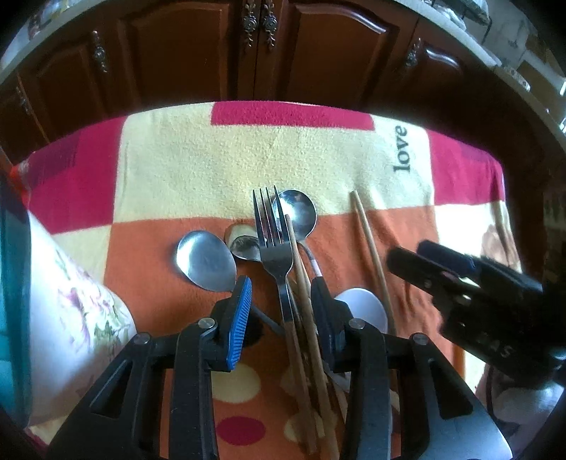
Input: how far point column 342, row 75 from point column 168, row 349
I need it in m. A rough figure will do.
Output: 0.66 m
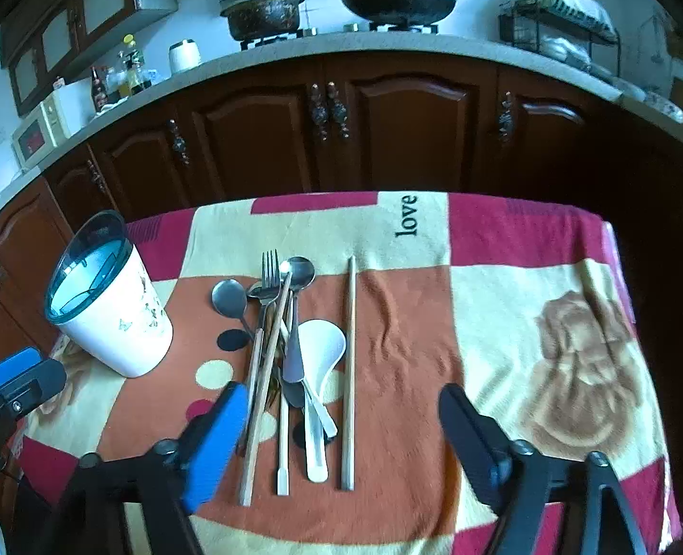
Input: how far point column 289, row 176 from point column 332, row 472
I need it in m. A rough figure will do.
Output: 0.72 m
